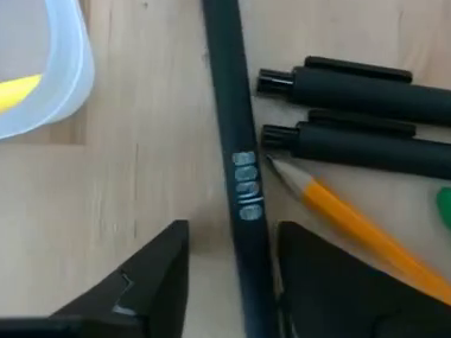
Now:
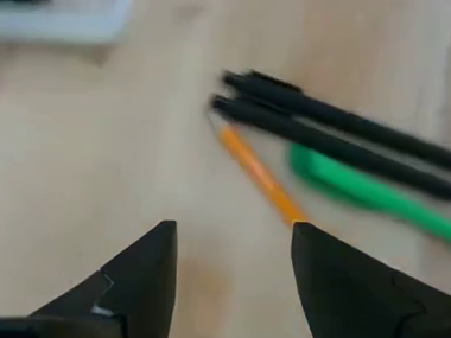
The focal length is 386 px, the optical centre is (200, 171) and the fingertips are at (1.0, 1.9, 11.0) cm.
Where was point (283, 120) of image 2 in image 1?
[407, 146]
